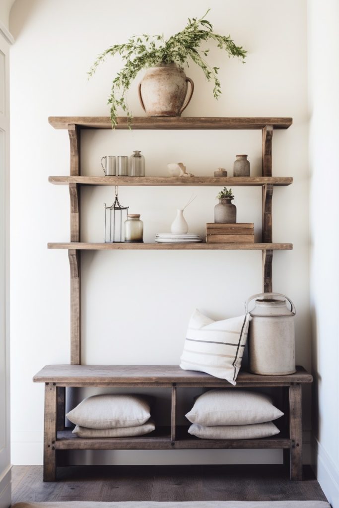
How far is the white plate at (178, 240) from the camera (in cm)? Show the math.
Edges: (155, 241), (202, 240)
Physical size ≈ 26.9 cm
Apparent size = sqrt((202 - 155)^2 + (241 - 240)^2) = 47 px
Focal length ≈ 470 px
Distance = focal length * physical size / apparent size = 470 * 26.9 / 47 = 269.0 cm
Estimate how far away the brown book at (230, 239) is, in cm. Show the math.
Edges: (205, 239), (254, 239)
Physical size ≈ 27.8 cm
Apparent size = 254 - 205 = 49 px
Distance = focal length * physical size / apparent size = 470 * 27.8 / 49 = 266.7 cm
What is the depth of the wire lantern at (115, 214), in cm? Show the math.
Edges: (116, 186), (116, 243)
Physical size ≈ 34.7 cm
Apparent size = 243 - 186 = 57 px
Distance = focal length * physical size / apparent size = 470 * 34.7 / 57 = 286.1 cm
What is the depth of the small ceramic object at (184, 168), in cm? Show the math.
Edges: (179, 162), (192, 176)
Physical size ≈ 11.2 cm
Apparent size = sqrt((192 - 179)^2 + (176 - 162)^2) = 19 px
Distance = focal length * physical size / apparent size = 470 * 11.2 / 19 = 277.1 cm
